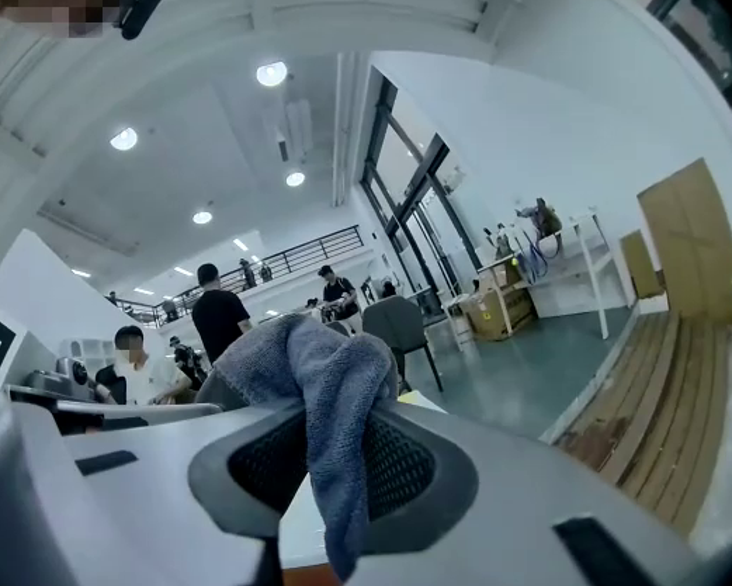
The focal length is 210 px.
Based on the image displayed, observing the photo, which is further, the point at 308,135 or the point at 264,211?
the point at 264,211

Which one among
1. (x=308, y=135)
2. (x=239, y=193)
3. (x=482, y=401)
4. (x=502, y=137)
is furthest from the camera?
(x=239, y=193)

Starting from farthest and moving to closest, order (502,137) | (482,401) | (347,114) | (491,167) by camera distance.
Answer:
(347,114)
(491,167)
(502,137)
(482,401)

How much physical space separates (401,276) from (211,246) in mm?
5986

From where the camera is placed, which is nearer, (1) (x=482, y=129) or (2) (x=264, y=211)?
(1) (x=482, y=129)

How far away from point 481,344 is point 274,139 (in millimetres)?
5673

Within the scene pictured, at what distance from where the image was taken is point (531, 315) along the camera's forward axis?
6.770 feet

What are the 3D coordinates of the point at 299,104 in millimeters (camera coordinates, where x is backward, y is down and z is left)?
(-3517, -4037, 1291)

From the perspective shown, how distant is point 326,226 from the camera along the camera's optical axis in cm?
669.6

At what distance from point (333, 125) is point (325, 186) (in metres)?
2.19

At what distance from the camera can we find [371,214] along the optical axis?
6.00 m

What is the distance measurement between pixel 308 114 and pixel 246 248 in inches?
165.44

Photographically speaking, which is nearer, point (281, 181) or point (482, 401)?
point (482, 401)

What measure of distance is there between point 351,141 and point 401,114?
1638 millimetres

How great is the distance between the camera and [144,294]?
16.791ft

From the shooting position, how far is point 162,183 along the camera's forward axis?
3.49m

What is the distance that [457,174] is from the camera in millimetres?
2985

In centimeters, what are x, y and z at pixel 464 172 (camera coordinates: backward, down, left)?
(-281.8, -177.9, -148.8)

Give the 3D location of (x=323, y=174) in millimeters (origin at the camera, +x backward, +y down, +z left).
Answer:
(-5969, -3648, 1232)

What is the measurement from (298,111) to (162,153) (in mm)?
3191

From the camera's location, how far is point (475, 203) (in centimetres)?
291.0

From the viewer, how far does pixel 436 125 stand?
2.44 metres

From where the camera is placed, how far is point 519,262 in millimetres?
1543
